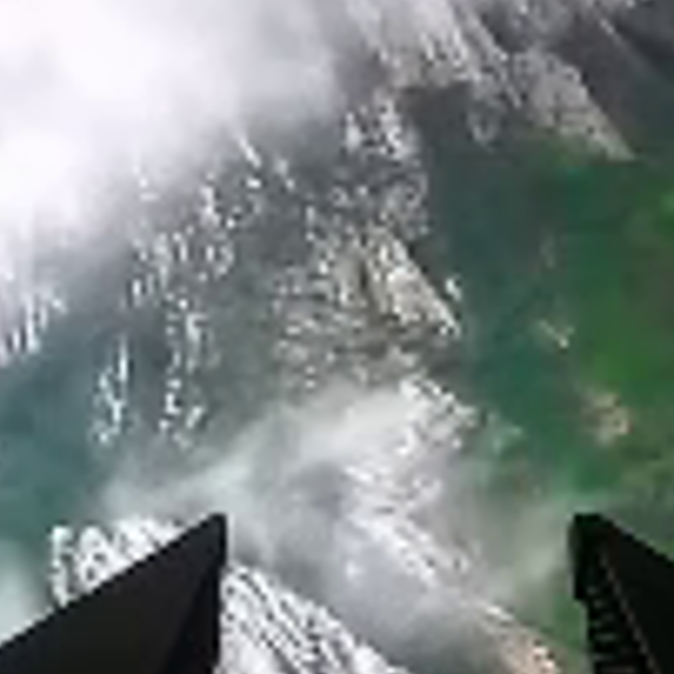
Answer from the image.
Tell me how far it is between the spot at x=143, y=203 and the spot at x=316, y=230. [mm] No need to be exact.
50
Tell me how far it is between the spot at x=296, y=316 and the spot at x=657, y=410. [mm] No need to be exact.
107
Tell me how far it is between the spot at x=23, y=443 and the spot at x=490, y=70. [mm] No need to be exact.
175
